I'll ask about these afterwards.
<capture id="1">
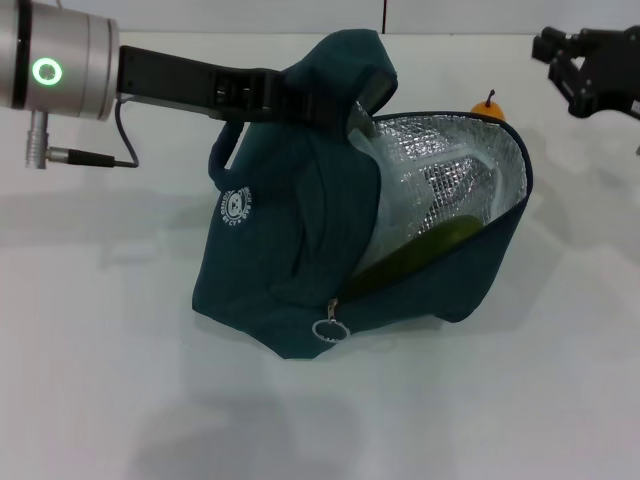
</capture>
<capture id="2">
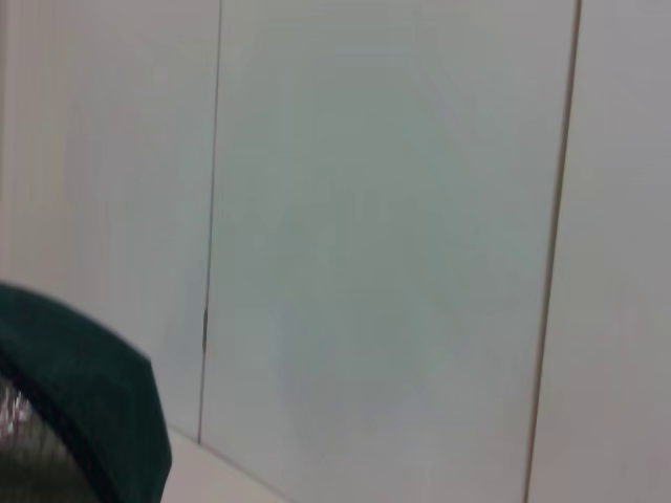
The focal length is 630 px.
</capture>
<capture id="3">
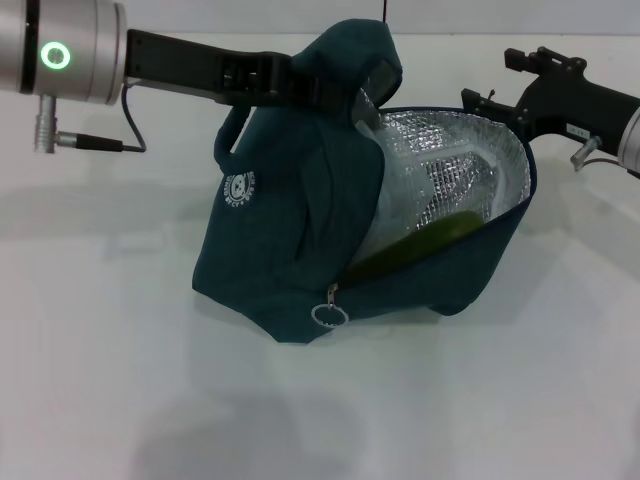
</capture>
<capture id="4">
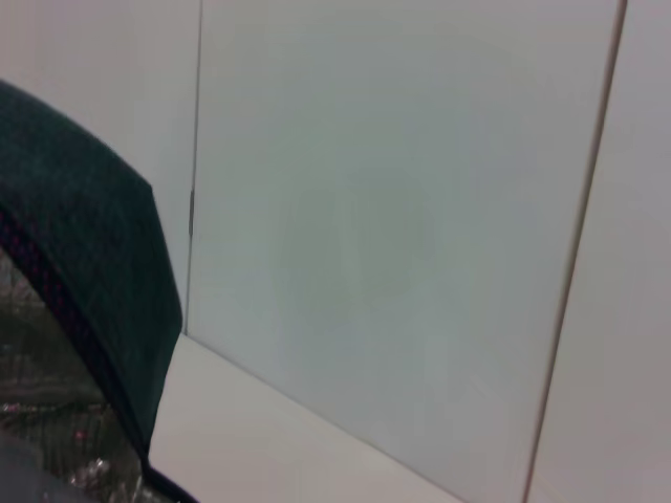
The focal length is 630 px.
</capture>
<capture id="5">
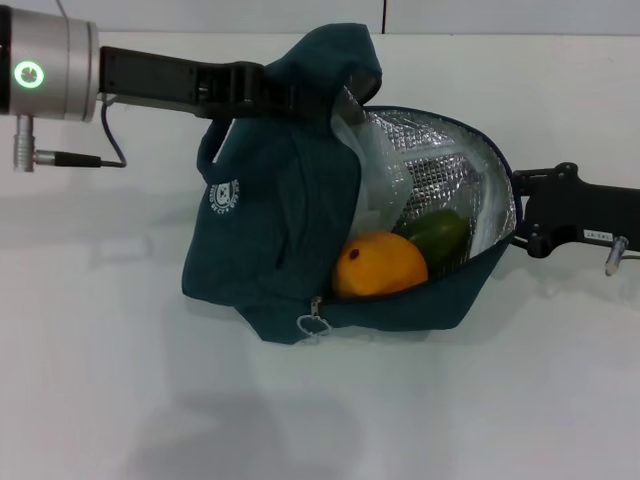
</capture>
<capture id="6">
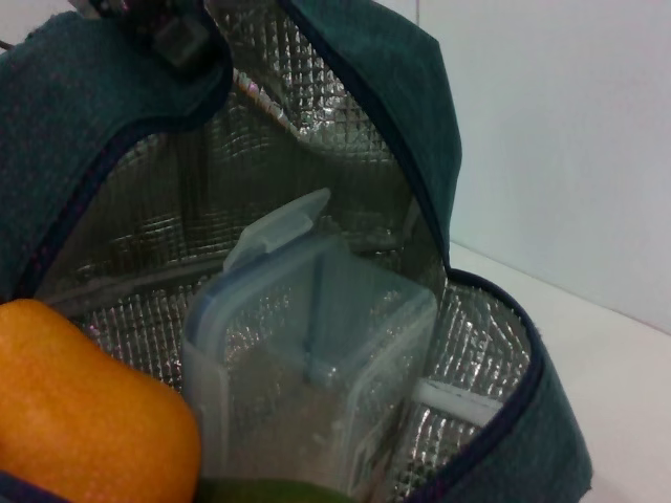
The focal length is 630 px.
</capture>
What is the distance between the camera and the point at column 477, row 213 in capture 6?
63.3 centimetres
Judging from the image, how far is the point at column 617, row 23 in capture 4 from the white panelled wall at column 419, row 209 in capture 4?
15.9 centimetres
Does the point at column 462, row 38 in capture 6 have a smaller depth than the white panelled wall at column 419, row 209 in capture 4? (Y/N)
N
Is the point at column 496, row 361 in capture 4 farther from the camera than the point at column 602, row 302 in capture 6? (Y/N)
N
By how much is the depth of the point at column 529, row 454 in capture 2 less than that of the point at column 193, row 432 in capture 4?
11.0 centimetres
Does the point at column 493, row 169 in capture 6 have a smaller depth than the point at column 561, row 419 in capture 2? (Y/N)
N
